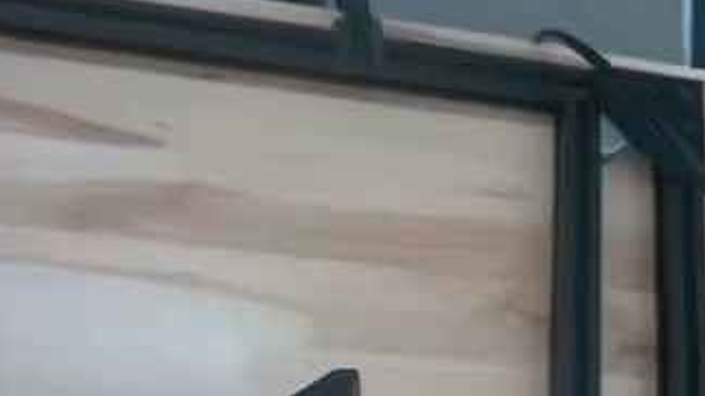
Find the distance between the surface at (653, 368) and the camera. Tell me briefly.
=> About 32.5 cm from the camera.
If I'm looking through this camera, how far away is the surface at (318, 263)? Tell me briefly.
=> Maybe 34.4 cm.
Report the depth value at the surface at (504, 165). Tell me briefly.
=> 36.6 cm or so.
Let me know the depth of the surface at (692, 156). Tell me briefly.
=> About 34.1 cm from the camera.
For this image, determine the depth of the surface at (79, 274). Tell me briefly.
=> I'd estimate 34.1 cm.
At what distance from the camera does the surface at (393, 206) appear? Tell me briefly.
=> 35.6 cm, roughly.
